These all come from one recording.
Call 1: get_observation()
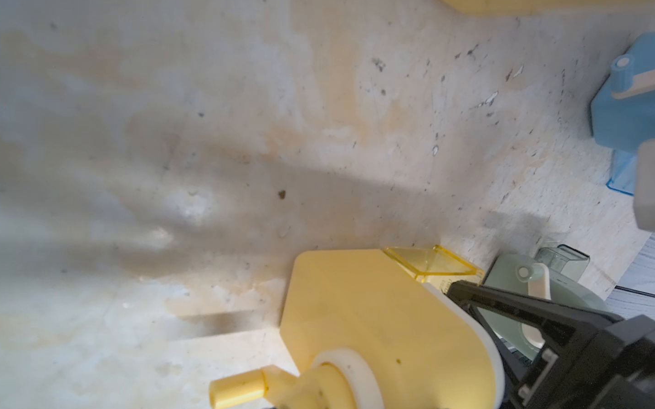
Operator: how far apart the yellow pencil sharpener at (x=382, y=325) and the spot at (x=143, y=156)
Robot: 3.5 in.
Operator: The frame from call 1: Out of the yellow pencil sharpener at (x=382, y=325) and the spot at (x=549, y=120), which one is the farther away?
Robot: The spot at (x=549, y=120).
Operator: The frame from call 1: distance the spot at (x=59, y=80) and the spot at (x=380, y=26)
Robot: 3.8 in.
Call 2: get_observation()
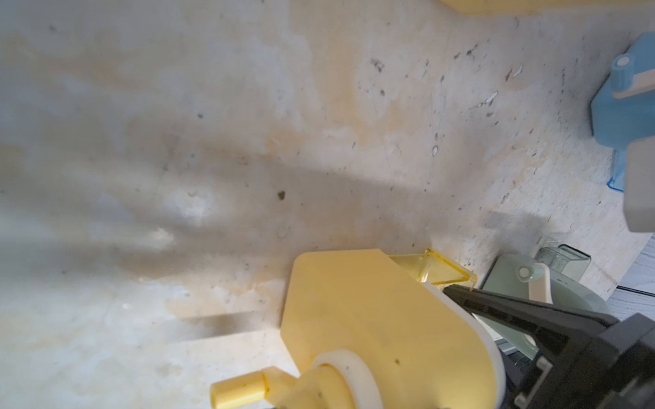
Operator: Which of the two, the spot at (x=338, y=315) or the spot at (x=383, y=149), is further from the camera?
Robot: The spot at (x=383, y=149).
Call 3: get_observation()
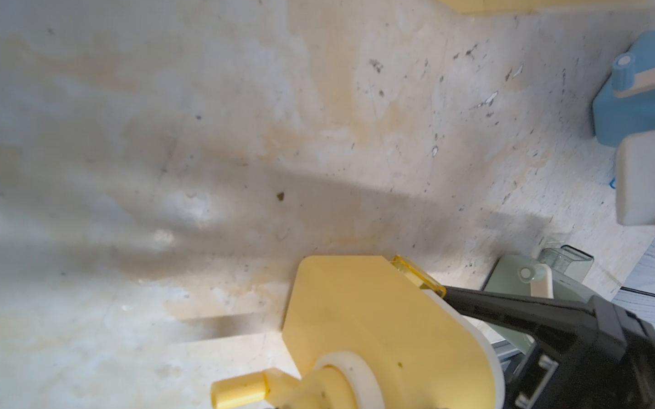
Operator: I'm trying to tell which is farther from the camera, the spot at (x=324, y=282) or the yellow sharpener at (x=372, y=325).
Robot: The spot at (x=324, y=282).
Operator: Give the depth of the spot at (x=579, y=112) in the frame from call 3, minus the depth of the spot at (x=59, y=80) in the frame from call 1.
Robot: 5.4 in.
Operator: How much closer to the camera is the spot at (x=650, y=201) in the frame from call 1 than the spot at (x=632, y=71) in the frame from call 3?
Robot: 3.7 in.
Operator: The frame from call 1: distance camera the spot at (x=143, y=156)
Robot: 3.7 in.
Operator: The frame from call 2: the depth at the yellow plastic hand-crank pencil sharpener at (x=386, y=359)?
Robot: 3.5 in.
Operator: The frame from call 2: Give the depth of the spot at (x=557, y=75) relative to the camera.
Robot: 7.4 in.
